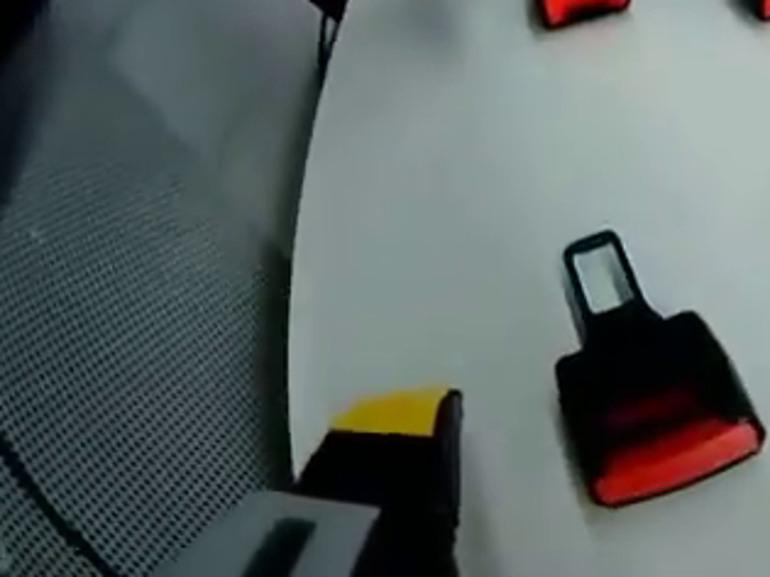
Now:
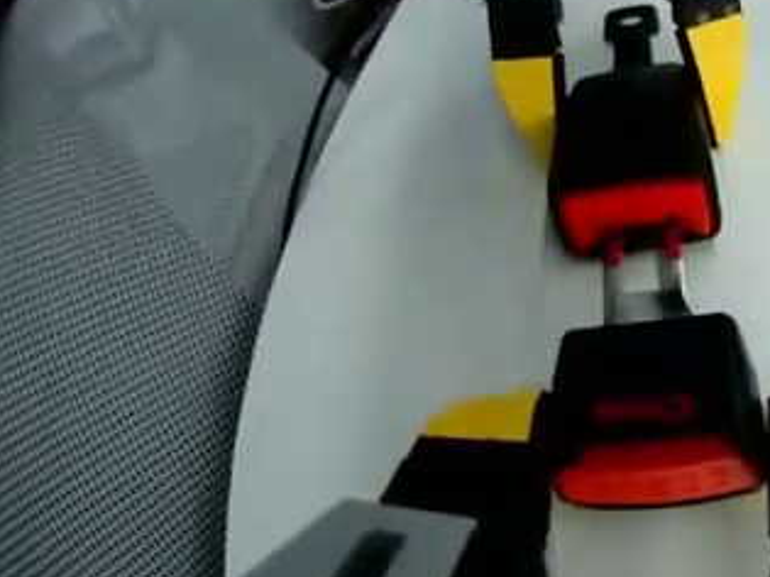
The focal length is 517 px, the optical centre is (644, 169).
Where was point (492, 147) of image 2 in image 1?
[464, 18]
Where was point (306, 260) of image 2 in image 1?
[340, 111]
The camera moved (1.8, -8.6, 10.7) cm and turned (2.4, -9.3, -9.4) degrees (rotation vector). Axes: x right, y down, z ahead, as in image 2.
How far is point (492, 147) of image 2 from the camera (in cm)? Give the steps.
Same point in image 1: (464, 18)
Lens distortion: too large to triangulate
Depth ≈ 21.2 cm
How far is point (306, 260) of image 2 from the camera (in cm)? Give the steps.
Same point in image 1: (340, 111)
Lens distortion: too large to triangulate
Depth ≈ 18.4 cm
